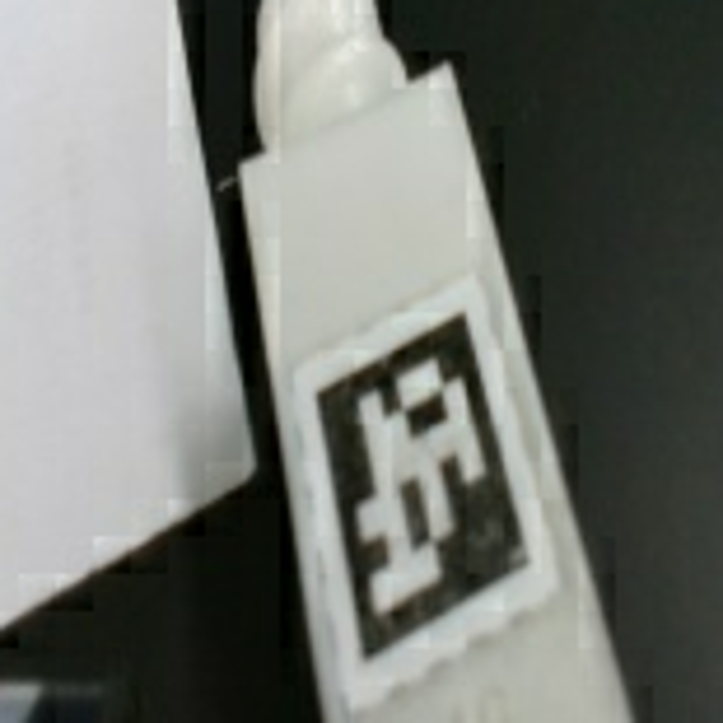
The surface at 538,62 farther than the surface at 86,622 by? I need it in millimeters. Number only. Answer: 23
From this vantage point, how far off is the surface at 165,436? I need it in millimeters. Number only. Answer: 125
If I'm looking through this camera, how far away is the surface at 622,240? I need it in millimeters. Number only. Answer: 128
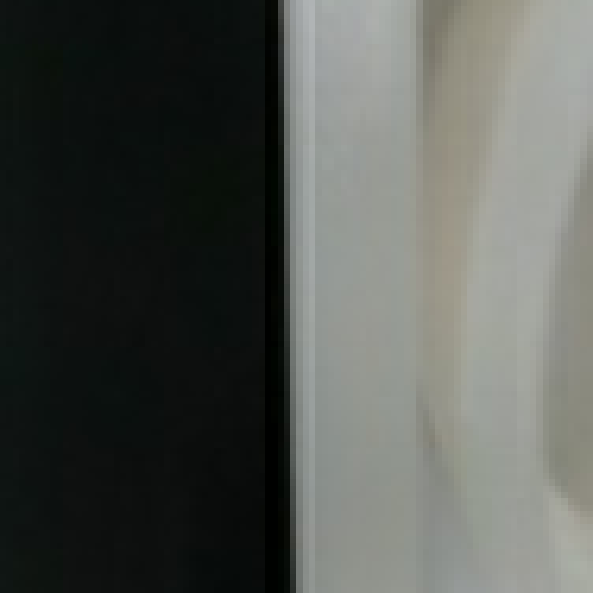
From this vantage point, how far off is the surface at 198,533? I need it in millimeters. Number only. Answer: 84
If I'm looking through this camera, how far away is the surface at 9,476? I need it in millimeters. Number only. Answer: 83
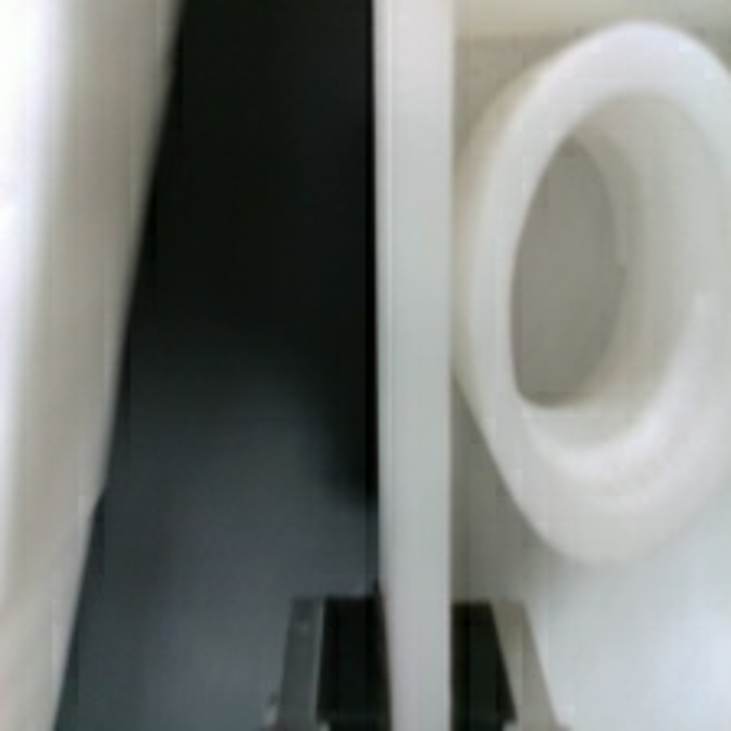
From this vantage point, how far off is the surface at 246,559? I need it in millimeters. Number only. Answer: 112
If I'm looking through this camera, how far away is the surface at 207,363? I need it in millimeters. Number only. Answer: 107
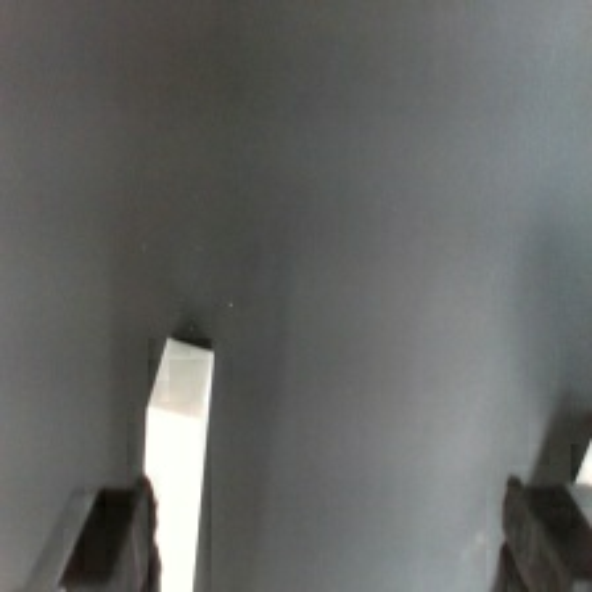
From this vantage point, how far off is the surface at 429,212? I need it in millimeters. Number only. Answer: 176
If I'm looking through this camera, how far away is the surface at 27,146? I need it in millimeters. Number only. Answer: 166
